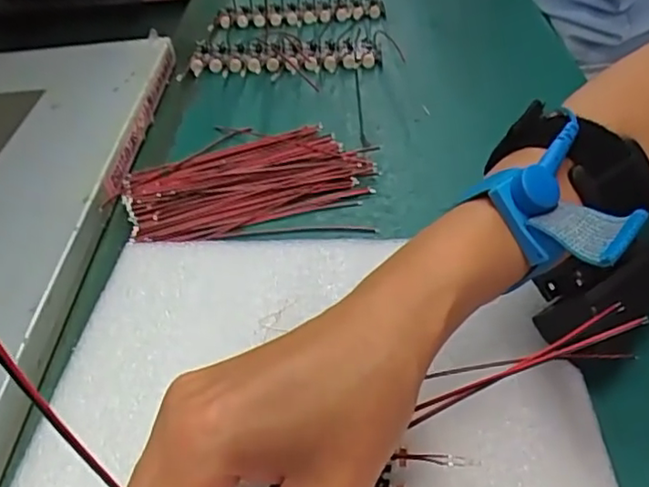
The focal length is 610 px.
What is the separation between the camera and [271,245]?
1.066 feet

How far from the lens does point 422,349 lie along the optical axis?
0.185 metres

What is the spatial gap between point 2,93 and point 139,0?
0.880 ft

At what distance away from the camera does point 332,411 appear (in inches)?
6.60

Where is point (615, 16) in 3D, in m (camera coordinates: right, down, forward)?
(0.482, -0.375, 0.999)

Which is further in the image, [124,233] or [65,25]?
[65,25]

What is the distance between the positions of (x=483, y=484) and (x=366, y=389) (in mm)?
75

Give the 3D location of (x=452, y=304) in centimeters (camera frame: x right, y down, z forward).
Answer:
(4.0, 1.9, 19.1)

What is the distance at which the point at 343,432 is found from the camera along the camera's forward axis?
167mm

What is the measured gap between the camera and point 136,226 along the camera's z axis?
362 millimetres

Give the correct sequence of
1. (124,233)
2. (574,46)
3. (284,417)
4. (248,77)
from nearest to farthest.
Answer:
1. (284,417)
2. (124,233)
3. (248,77)
4. (574,46)

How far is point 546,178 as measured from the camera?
8.16 inches

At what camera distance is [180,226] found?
1.175ft

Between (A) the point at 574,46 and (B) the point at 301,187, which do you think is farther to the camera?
(A) the point at 574,46

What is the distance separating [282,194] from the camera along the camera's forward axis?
14.64 inches

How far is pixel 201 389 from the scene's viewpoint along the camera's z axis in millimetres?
172

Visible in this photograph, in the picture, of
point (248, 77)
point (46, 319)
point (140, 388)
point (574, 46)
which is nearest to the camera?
point (140, 388)

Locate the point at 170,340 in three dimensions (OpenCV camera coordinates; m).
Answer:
(-0.069, 0.044, 0.281)

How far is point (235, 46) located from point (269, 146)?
17.6 cm

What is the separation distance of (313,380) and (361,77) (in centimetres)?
36.4

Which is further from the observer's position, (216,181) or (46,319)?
(216,181)

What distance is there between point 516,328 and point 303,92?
0.898 feet

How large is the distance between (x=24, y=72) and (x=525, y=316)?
0.446 m
